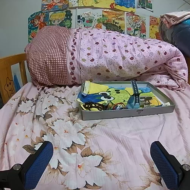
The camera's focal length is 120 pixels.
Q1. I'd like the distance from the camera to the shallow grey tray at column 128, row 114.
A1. 0.348 metres

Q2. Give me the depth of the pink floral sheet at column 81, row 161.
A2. 0.204 metres

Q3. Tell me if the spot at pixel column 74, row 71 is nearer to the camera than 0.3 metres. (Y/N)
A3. N

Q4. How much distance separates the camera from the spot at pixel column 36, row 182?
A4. 0.061 metres

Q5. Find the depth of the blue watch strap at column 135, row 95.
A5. 0.352 metres

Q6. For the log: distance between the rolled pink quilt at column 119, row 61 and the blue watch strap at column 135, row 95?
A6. 0.235 metres

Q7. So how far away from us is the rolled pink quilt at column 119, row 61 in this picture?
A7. 0.523 metres

